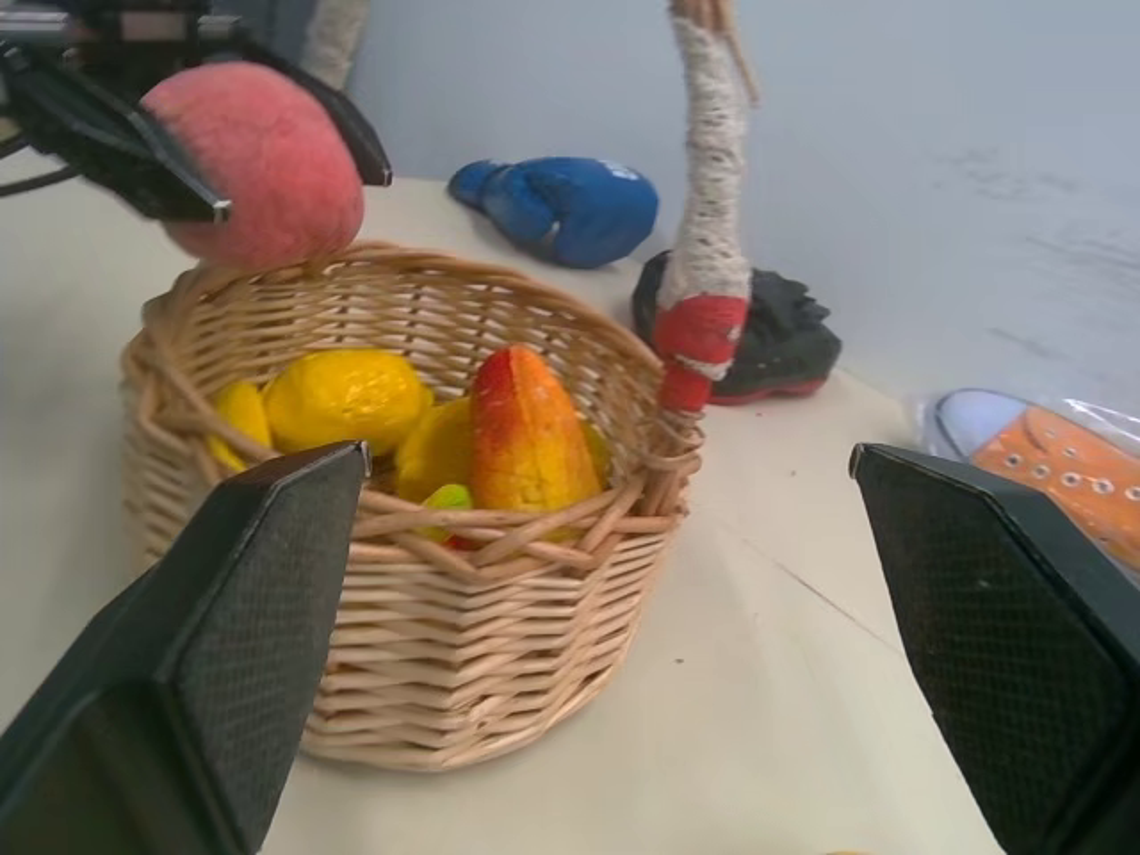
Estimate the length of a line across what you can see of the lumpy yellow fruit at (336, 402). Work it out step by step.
Actual size ≈ 7.2 cm
Edge pixels: (264, 402), (433, 402)
Apparent size = 433 - 264 = 169 px
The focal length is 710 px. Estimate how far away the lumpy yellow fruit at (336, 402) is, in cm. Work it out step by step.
Depth = focal length · actual size / apparent size = 710 · 7.2 / 169 = 30.2 cm
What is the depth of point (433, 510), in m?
0.176
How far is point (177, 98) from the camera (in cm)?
18.7
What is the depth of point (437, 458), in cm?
29.7
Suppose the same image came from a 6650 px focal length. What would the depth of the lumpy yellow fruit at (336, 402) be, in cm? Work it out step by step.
Depth = focal length · actual size / apparent size = 6650 · 7.2 / 169 = 283.3 cm
